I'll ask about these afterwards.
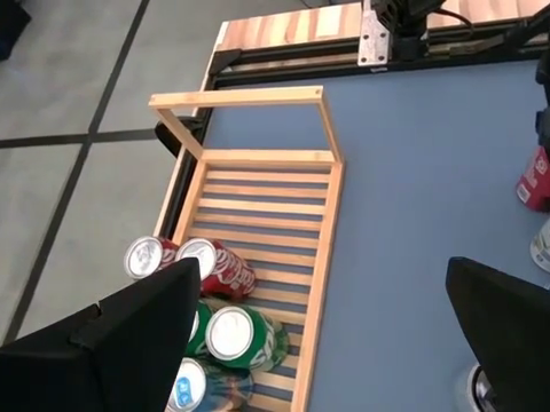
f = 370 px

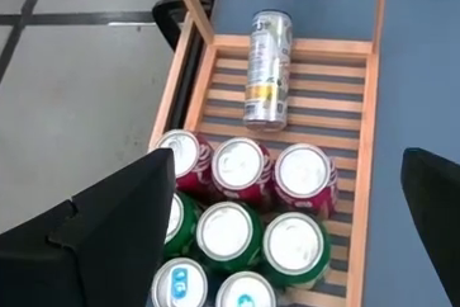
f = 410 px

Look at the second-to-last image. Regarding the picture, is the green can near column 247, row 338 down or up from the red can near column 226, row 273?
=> Down
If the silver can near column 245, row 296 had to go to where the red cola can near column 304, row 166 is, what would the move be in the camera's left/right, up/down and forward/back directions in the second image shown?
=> Right 5.7 centimetres, up 9.9 centimetres, forward 5.7 centimetres
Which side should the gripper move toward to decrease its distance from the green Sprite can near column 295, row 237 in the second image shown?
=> Right
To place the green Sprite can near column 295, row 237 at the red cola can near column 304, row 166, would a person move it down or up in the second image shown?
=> Up
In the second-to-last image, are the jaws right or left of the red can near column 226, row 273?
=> Right
